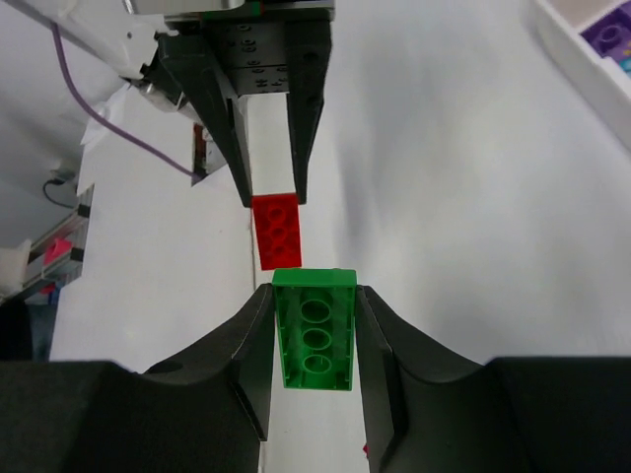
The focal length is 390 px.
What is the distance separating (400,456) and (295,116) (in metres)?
0.189

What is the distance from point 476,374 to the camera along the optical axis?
4.0 centimetres

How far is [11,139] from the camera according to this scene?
1153 millimetres

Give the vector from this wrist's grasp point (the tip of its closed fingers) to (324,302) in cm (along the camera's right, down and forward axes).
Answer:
(0.4, 0.2, 0.1)

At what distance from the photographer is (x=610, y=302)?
10.60 inches

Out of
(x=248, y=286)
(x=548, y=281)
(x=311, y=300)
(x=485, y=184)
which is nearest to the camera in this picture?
(x=311, y=300)

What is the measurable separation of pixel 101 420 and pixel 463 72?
0.433 meters

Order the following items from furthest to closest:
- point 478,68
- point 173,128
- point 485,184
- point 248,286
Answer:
point 173,128
point 248,286
point 478,68
point 485,184

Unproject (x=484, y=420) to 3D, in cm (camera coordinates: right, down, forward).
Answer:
(1.8, 2.0, 4.2)

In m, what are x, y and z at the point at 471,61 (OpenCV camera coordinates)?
(0.150, -0.181, 0.388)

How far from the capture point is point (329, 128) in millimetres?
485

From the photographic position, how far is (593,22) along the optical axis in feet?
1.068

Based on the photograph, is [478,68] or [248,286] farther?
[248,286]

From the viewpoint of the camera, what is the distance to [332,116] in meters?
0.489

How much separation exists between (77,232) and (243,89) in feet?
2.716

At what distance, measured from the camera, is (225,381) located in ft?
0.228

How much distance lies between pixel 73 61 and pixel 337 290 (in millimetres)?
1098

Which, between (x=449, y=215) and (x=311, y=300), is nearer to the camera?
(x=311, y=300)

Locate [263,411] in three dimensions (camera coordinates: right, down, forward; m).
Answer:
(-0.017, 0.050, 0.113)

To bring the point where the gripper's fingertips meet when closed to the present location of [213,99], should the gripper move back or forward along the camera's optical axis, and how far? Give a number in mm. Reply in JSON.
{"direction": "forward", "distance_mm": 58}

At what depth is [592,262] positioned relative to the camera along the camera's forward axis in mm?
282

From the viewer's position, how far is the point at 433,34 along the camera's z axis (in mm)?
428

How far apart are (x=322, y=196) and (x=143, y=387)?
0.426 meters

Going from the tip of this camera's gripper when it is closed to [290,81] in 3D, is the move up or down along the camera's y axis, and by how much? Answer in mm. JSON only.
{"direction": "up", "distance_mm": 105}

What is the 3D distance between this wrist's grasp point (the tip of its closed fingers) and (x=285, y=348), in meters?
0.034

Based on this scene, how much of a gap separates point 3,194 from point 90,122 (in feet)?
1.755

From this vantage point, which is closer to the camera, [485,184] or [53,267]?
[485,184]
